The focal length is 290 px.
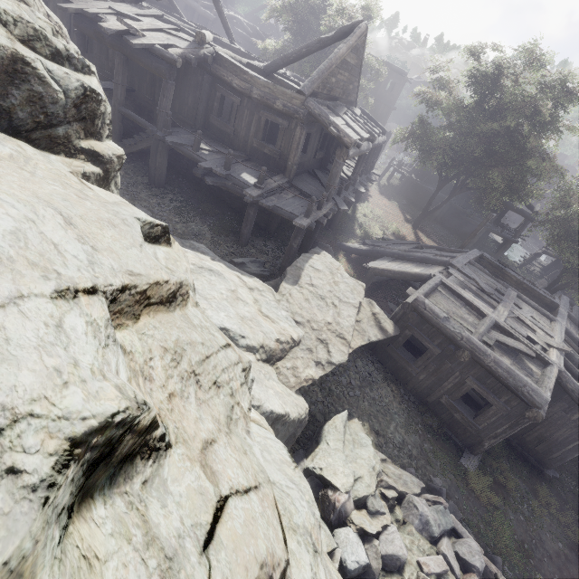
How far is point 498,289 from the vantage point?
12602 millimetres

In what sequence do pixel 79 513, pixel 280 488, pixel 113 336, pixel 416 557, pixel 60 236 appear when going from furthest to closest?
pixel 416 557 > pixel 280 488 > pixel 60 236 > pixel 113 336 > pixel 79 513

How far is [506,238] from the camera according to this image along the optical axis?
26328 millimetres

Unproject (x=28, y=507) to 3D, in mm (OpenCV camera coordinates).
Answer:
(-767, 640, 851)

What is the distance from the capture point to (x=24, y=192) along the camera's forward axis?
87.5 inches

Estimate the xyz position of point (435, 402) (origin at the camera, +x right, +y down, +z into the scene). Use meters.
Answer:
(5.05, 3.89, 10.00)

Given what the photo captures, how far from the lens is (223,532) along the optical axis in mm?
1507

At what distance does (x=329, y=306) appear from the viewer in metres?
9.04

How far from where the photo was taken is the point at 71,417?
3.46ft

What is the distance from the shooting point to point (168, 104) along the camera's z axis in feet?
37.0

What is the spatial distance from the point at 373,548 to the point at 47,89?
30.3 ft

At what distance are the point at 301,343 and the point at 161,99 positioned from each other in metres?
10.7

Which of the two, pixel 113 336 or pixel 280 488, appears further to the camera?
pixel 280 488

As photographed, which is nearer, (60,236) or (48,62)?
(60,236)

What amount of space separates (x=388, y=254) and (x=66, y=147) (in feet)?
43.3

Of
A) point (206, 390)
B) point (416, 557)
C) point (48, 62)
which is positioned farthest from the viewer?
point (416, 557)

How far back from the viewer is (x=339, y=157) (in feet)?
38.5

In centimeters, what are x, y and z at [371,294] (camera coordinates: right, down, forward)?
(406, 25, 1437)

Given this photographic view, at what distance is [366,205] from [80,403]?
23.4 meters

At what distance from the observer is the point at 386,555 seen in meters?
5.62

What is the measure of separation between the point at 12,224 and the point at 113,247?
0.66 m

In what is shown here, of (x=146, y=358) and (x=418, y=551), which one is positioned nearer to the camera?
(x=146, y=358)

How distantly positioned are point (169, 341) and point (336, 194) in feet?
42.6
